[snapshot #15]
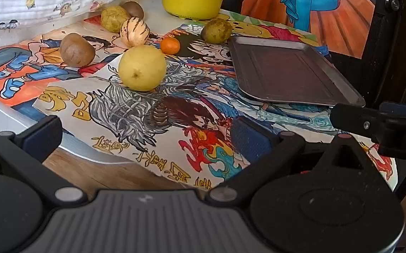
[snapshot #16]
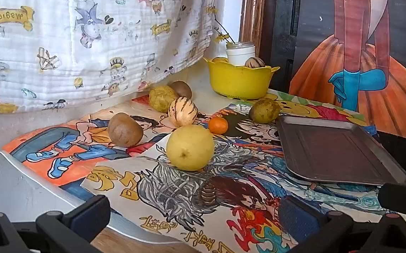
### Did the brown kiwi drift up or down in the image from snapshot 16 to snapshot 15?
Up

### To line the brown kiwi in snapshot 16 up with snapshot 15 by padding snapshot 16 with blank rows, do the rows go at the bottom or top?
Bottom

